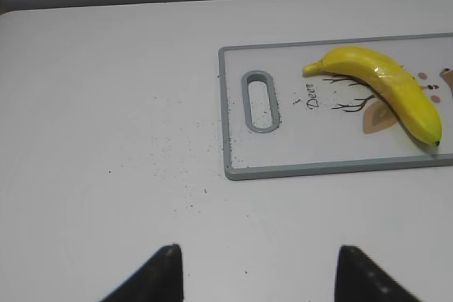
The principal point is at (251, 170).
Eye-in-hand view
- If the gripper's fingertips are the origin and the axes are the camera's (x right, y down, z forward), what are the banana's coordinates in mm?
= (137, -154, 345)
